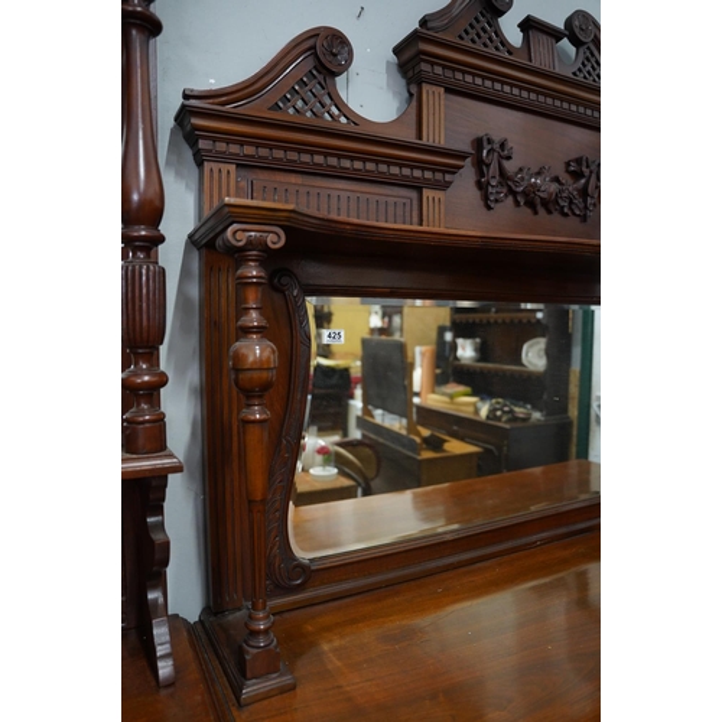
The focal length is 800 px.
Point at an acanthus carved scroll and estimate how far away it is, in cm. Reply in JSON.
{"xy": [288, 446], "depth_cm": 146.4}
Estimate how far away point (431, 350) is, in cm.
175.8
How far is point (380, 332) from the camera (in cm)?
163.8
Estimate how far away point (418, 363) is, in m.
1.75
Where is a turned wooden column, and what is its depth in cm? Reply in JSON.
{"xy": [256, 449], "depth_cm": 120.6}
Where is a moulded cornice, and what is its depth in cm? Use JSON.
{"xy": [376, 230], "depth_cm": 133.8}
